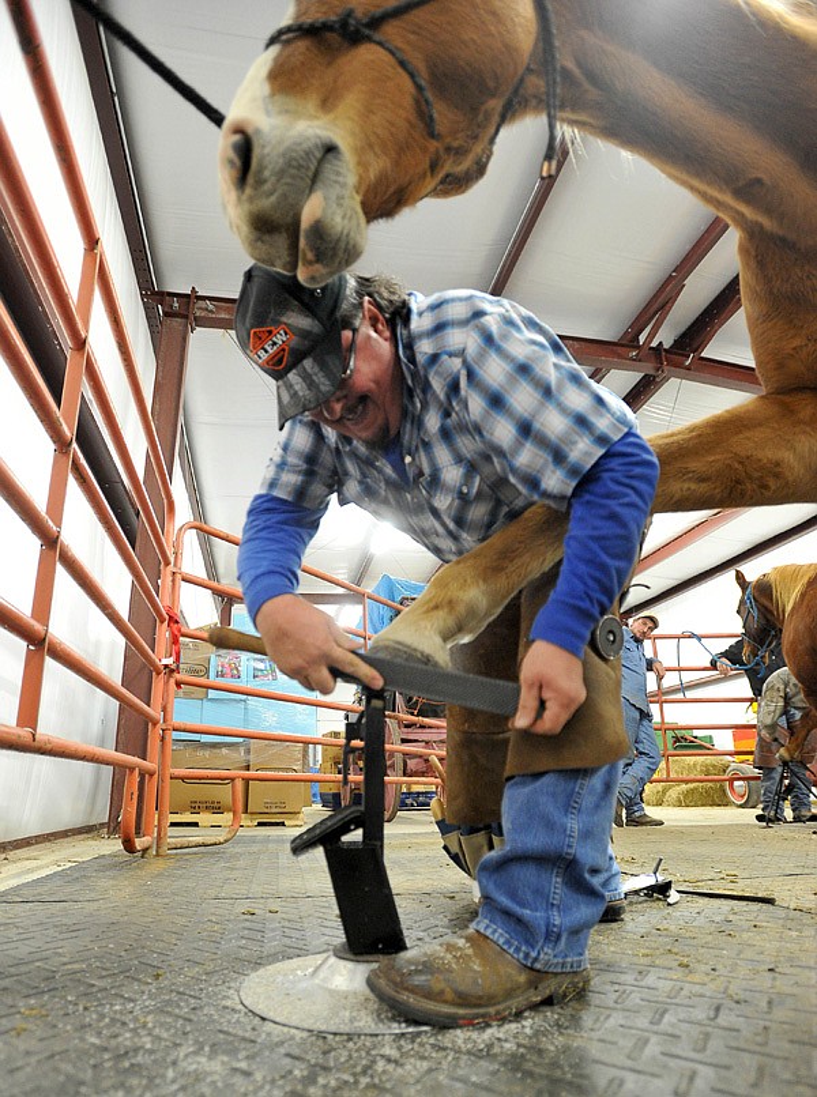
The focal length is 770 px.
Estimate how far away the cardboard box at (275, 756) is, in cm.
513.7
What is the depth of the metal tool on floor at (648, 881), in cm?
191.1
